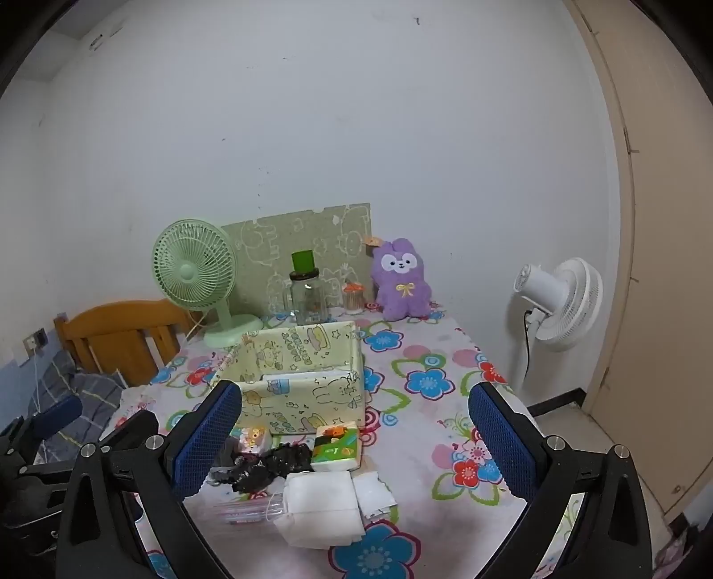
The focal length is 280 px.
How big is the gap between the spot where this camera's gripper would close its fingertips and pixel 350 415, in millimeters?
222

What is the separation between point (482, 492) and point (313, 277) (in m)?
0.54

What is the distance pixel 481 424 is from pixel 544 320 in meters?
0.76

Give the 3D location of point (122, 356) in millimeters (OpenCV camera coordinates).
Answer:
(-919, 205, 784)

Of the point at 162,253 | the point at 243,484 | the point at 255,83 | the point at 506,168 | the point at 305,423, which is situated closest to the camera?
the point at 243,484

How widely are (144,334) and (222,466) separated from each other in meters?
0.81

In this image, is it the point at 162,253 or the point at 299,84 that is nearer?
the point at 162,253

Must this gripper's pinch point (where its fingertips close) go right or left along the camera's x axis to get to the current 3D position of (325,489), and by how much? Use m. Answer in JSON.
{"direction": "left", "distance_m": 0.030}

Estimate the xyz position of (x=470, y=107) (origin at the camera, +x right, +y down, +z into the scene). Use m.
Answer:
(0.340, -0.578, 0.596)

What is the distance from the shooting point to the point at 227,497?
241mm

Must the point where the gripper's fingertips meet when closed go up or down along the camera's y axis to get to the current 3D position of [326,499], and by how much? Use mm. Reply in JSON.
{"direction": "down", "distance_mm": 149}

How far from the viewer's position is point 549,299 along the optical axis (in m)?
0.62

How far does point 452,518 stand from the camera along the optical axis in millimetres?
199

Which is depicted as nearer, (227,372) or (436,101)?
(227,372)

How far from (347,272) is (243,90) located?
0.63 metres

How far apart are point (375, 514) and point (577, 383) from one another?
1376mm

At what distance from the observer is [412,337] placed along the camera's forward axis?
563mm

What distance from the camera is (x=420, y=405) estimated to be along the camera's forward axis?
371 millimetres

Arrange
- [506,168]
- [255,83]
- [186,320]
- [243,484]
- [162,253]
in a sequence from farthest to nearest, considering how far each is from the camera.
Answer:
[186,320]
[506,168]
[255,83]
[162,253]
[243,484]

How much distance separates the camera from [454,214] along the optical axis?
0.72 metres

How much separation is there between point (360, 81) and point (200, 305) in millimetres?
714

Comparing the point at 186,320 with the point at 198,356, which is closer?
the point at 198,356

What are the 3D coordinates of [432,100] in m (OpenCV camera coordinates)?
(0.219, -0.574, 0.592)

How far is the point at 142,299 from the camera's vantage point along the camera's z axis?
0.74 meters

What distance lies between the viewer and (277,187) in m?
0.67

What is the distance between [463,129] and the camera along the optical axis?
2.049 ft

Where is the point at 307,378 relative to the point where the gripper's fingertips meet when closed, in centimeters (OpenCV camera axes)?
(-5.5, 4.8, 17.6)
